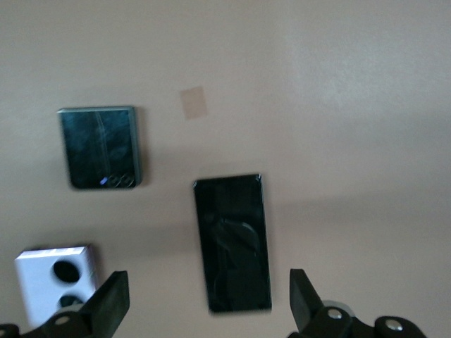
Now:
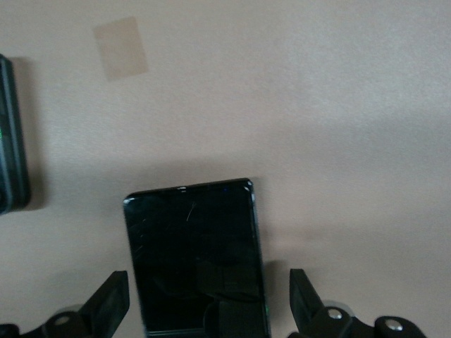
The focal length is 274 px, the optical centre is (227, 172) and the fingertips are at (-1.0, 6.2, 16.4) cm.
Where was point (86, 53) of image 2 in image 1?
[175, 105]
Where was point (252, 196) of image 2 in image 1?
[261, 184]
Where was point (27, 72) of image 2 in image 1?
[144, 114]
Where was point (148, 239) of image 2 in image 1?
[205, 207]
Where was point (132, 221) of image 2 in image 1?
[198, 196]
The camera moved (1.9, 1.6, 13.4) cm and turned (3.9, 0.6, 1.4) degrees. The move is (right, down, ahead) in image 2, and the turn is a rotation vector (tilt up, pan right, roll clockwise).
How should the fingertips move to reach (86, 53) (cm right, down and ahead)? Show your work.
In image 1: (175, 105)
Lens distortion: small
Corrected for the turn = (175, 105) rotated by (-3.9, -0.6, -1.4) degrees = (171, 126)
Disparity in x = 171 - 86 = 85 px
Pixels from centre = 171 - 227 = -56 px
Depth = (focal length · move right - pixels from centre · move ahead) / disparity = (274 · 1.9 - (-56) · 13.4) / 85 = (520.6 - (-750.4)) / 85 = 1271 / 85 = 15.0 cm
Right of the camera = (x - centre x) · depth / focal length = (86 - 227) · 15.0 / 274 = -7.7 cm
Down from the camera = (y - centre y) · depth / focal length = (53 - 172) · 15.0 / 274 = -6.5 cm
From the fingertips = (right, down, depth) - fingertips = (-7.7, -6.5, 15.0) - (-1.0, 6.2, 16.4) = (-6.7, -12.7, -1.4) cm
Would the fingertips close on that exact spot? no
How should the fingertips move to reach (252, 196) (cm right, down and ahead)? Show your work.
In image 1: (261, 184)
Lens distortion: small
Corrected for the turn = (261, 184) rotated by (-3.9, -0.6, -1.4) degrees = (259, 202)
Disparity in x = 259 - 252 = 7 px, too small to triangulate
Estimated depth ≈ 14.5 cm
Right of the camera = (x - centre x) · depth / focal length = (252 - 227) · 14.5 / 274 = 1.3 cm
Down from the camera = (y - centre y) · depth / focal length = (196 - 172) · 14.5 / 274 = 1.3 cm
From the fingertips = (right, down, depth) - fingertips = (1.3, 1.3, 14.5) - (-1.0, 6.2, 16.4) = (2.3, -4.9, -1.9) cm
Would the fingertips close on that exact spot? no
